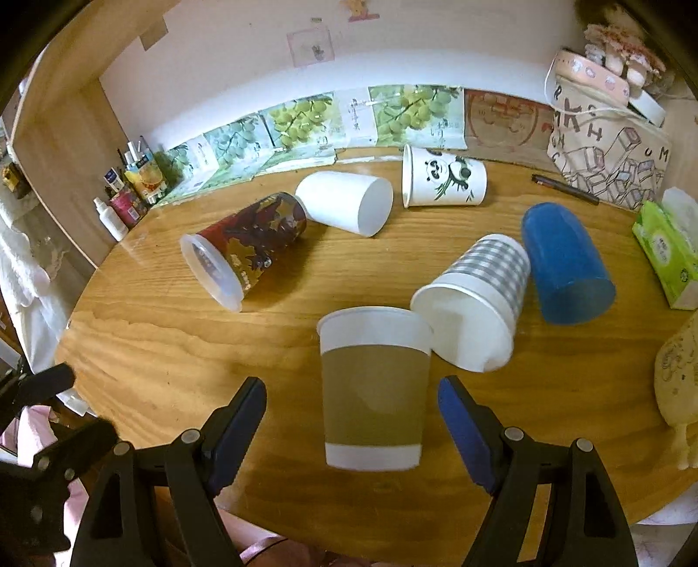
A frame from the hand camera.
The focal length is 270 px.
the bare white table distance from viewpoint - Not in frame
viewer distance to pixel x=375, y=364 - 0.123 metres
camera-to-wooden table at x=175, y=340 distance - 0.244 metres
